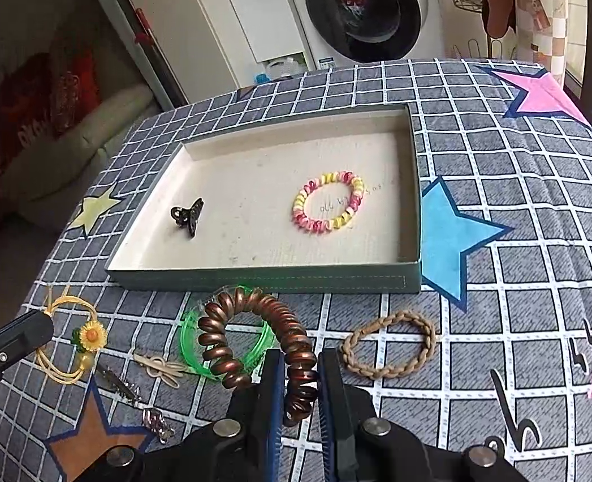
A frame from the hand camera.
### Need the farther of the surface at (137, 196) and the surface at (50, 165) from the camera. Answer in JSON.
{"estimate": "surface at (50, 165)"}

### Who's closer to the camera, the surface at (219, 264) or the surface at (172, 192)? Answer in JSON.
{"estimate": "surface at (219, 264)"}

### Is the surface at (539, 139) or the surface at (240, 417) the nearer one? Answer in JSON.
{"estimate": "surface at (240, 417)"}

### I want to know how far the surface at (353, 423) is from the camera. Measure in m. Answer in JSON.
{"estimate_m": 0.072}

